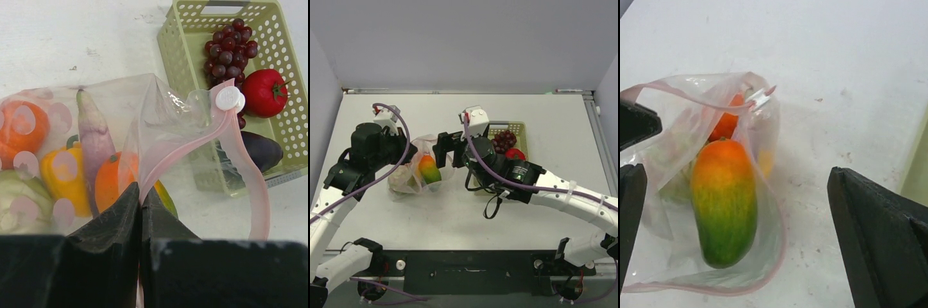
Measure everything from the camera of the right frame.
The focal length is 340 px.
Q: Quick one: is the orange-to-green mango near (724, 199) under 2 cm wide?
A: No
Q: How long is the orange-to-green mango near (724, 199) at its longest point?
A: 11.8 cm
